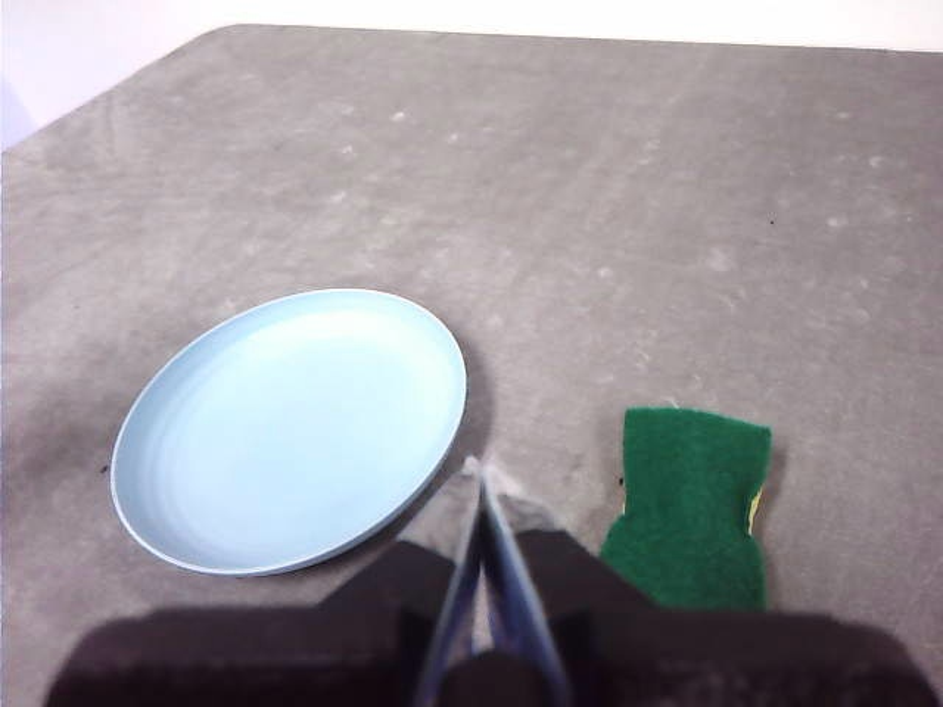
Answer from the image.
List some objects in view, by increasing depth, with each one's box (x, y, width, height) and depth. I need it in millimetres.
1. green sponge: [601, 408, 170, 202], 296 mm
2. light blue plate: [111, 290, 355, 286], 390 mm

